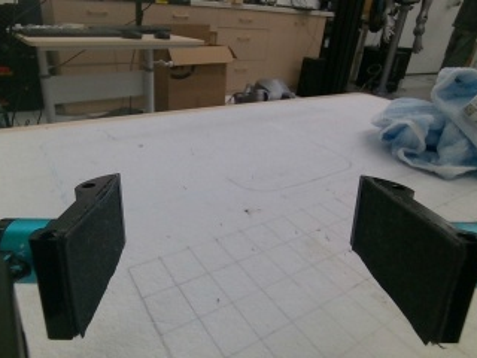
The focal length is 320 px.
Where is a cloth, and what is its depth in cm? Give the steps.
Pixel: (431, 134)
Edges: (447, 69), (447, 178)
Size in pixels = 178 − 69 = 109 px
True size ≈ 11.3 cm
Distance from the camera = focal length × true size / size in pixels = 320 × 11.3 / 109 = 33.2 cm
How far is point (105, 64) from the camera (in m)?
2.177
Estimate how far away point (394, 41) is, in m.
2.789
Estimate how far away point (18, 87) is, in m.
2.135
